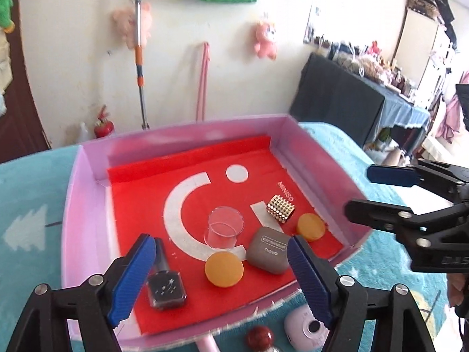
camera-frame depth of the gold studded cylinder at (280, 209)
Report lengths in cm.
24.1 cm.
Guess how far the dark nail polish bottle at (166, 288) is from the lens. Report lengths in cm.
About 16.5 cm from the camera.
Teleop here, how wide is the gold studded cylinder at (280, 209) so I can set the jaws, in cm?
Around 3.2 cm, I'd say.
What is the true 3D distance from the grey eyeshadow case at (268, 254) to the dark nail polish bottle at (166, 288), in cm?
Roughly 10.6 cm.
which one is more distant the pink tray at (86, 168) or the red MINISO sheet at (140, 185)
the red MINISO sheet
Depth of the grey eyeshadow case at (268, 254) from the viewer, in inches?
Around 8.0 in.
